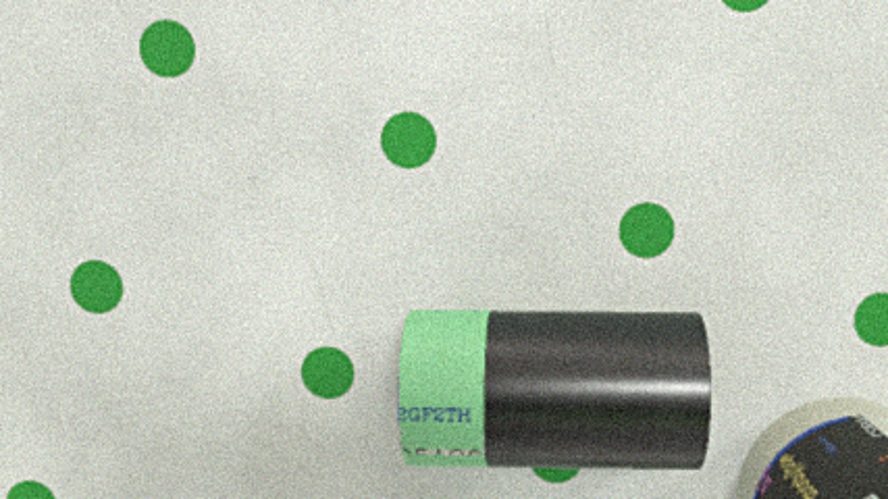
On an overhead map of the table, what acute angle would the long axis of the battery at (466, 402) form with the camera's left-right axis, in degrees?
0
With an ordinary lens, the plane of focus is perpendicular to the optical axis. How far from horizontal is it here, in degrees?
9
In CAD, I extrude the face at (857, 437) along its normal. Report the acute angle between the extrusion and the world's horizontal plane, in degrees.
0
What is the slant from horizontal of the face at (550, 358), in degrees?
36
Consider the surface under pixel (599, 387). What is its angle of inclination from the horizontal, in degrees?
16
